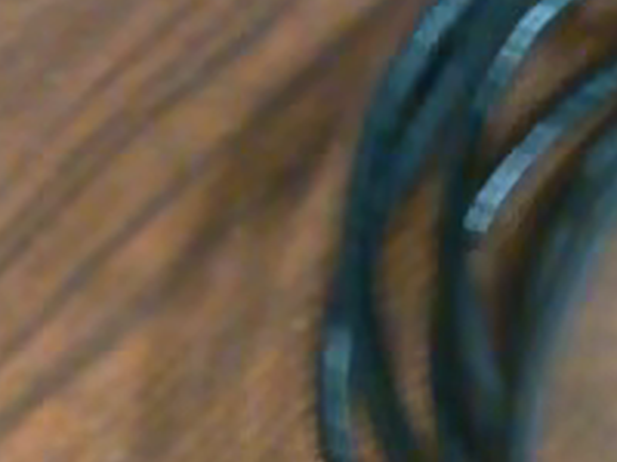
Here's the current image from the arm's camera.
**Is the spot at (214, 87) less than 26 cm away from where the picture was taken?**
Yes

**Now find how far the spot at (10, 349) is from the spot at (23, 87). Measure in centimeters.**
Somewhere around 4.3 cm.

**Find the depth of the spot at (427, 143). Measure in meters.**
About 0.148 m.

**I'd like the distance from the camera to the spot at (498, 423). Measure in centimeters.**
13.0 cm.

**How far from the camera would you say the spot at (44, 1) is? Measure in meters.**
0.175 m from the camera.

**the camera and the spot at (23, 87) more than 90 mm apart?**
Yes

